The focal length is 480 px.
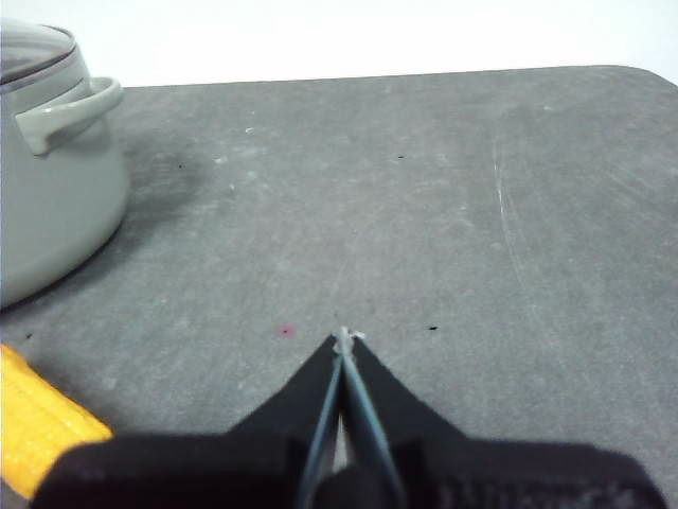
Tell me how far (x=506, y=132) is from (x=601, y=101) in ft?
0.518

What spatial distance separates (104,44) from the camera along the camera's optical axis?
0.688 metres

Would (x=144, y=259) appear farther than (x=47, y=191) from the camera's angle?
Yes

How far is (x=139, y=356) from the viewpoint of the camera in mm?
280

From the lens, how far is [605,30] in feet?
2.190

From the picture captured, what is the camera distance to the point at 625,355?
264 millimetres

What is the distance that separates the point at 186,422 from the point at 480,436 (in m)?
0.145

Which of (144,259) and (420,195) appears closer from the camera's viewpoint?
(144,259)

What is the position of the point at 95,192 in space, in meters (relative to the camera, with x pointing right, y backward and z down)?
(-0.172, -0.329, -0.042)

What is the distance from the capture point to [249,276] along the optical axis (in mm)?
336

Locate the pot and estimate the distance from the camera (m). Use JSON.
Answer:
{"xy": [48, 171], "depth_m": 0.290}

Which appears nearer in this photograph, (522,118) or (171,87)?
(522,118)

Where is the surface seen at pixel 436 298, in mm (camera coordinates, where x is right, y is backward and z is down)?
(58, -309, 29)

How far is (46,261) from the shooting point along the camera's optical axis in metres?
0.302

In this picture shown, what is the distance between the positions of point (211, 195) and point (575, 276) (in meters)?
0.306

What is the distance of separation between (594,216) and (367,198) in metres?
0.183

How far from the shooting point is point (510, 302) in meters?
0.301

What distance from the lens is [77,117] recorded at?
278 millimetres
